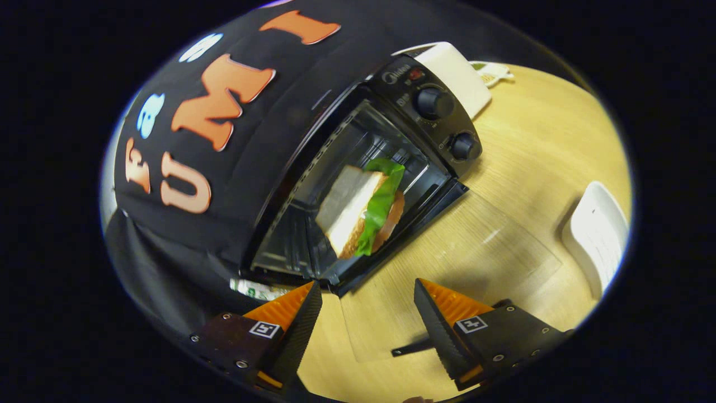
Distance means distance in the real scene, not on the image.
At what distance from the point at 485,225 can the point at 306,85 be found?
595 millimetres

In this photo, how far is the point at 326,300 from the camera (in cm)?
31.4

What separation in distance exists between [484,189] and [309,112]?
52.7 centimetres

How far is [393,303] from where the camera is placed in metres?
0.22

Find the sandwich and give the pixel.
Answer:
[363, 210]

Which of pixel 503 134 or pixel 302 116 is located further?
pixel 302 116

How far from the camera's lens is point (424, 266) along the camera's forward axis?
0.22m

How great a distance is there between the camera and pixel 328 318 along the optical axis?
28.5 centimetres

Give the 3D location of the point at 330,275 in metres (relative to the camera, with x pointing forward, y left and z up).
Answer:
(0.251, 0.049, -0.113)

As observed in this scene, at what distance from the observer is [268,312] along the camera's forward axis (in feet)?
0.27

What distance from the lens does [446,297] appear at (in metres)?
0.10

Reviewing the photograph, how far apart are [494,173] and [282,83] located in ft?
1.95

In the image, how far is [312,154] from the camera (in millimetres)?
129

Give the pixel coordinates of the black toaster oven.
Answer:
[358,184]

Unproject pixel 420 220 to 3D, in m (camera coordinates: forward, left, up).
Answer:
(0.238, -0.078, -0.017)

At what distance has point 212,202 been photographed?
0.56 meters

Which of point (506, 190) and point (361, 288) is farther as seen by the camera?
point (361, 288)

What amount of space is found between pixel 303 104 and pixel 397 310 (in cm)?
62.0
